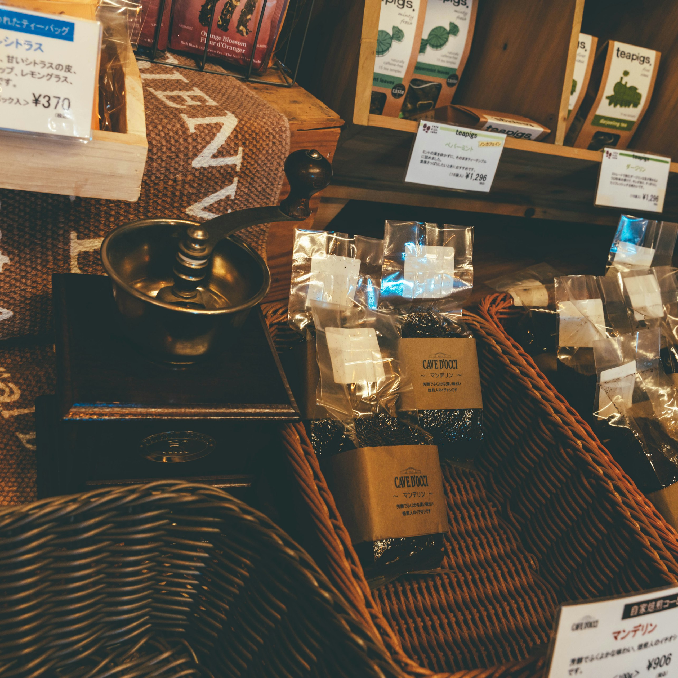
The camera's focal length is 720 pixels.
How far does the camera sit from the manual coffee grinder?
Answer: 44.4 cm.
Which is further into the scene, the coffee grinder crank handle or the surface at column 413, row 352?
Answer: The surface at column 413, row 352.
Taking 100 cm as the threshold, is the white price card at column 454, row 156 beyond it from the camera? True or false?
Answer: False.
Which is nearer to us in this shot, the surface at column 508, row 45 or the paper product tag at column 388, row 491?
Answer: The paper product tag at column 388, row 491.
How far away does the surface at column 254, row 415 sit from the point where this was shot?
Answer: 44.5 cm.
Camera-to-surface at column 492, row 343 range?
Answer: 62.7 cm.
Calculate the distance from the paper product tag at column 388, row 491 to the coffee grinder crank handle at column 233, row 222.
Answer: 21.4 cm.
